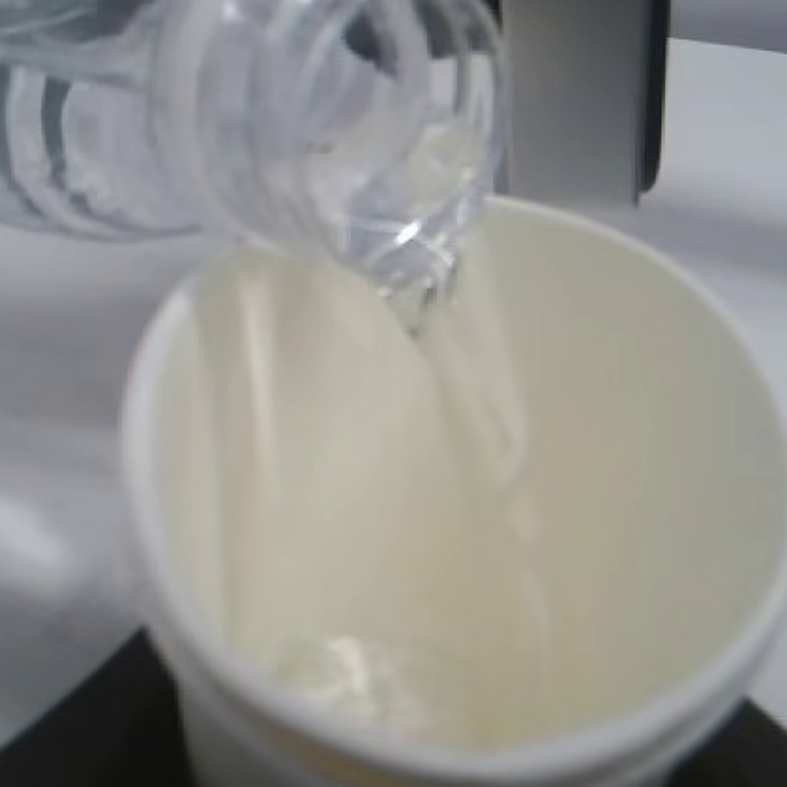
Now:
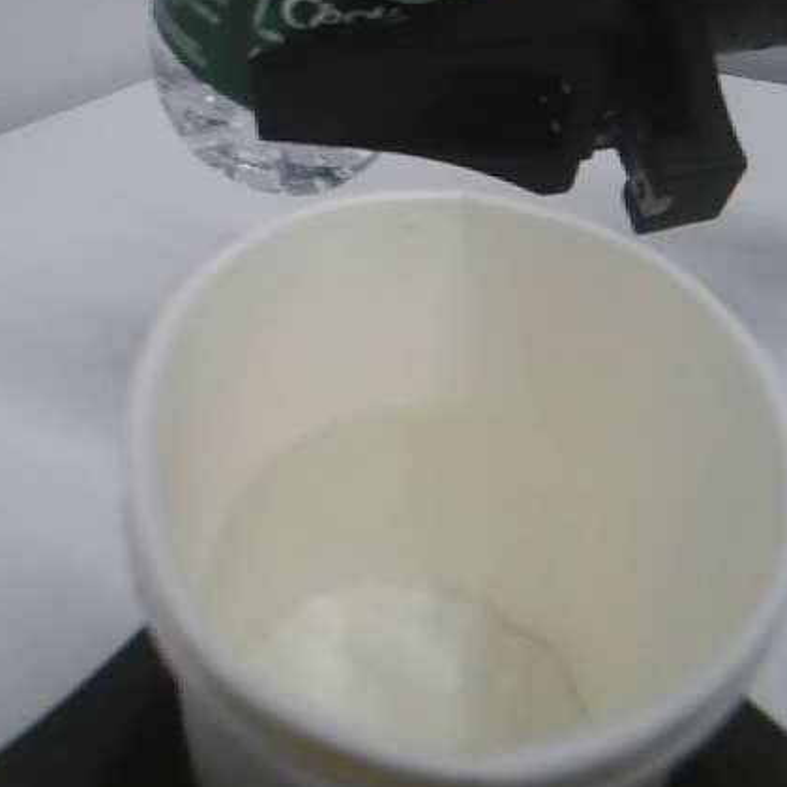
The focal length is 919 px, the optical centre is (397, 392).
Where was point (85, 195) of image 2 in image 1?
out of view
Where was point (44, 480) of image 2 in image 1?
out of view
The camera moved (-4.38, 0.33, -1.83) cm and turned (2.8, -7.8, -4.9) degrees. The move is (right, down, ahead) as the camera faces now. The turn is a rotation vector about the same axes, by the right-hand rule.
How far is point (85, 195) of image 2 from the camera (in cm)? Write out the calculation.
In image 1: out of view, so can't triangulate
Depth ≈ 40.2 cm
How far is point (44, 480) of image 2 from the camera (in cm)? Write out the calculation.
In image 1: out of view, so can't triangulate
Depth ≈ 24.6 cm
